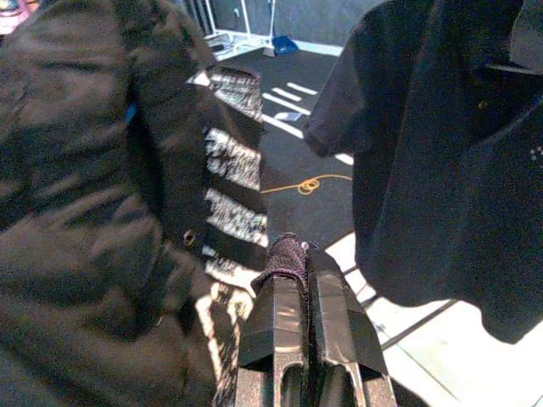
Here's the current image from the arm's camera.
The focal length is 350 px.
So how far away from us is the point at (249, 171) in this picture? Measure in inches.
12.5 in.
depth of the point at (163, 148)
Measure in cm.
24.0 cm.
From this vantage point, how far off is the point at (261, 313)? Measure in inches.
3.0 in.
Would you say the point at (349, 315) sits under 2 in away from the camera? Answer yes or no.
No.
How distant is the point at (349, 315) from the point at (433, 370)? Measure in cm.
87.5 cm.
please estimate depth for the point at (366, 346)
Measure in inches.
2.7 in.
